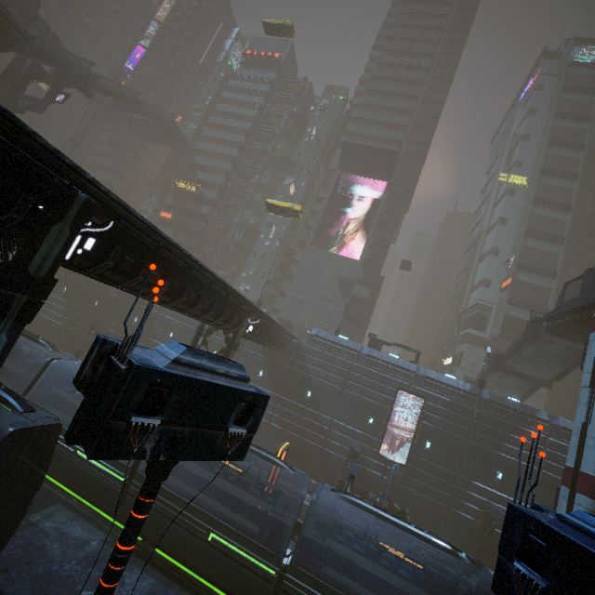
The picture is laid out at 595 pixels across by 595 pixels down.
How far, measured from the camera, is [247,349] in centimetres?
3362

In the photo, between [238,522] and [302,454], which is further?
[302,454]

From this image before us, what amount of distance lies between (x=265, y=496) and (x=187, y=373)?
1366 centimetres

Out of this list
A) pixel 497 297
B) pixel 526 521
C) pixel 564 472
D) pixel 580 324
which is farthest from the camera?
pixel 497 297

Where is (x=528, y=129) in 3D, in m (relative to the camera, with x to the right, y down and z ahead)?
(43.17, -31.36, 55.59)

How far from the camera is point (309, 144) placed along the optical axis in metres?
54.9

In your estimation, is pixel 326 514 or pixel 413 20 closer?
pixel 326 514

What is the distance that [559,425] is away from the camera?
27.0 meters

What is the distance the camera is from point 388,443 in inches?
1123

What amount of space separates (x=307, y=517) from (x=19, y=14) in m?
72.1

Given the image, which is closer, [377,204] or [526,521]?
[526,521]

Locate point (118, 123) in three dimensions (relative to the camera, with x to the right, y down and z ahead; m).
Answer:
(-36.41, -35.47, 60.53)

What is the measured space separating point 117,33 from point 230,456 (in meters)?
112

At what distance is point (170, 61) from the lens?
66.4m

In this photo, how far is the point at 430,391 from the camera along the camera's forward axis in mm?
29406

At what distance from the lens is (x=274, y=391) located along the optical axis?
32062mm

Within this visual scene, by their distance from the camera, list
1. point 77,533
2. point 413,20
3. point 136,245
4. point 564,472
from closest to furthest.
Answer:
point 136,245 → point 77,533 → point 564,472 → point 413,20

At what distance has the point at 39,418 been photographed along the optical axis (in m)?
16.4

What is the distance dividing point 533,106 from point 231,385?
78.9 m

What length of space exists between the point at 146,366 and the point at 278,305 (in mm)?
45274

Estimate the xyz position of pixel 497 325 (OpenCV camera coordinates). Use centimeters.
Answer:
(3058, 433, 4541)

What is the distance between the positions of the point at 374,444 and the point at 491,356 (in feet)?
55.1

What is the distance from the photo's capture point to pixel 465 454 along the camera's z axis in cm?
2734
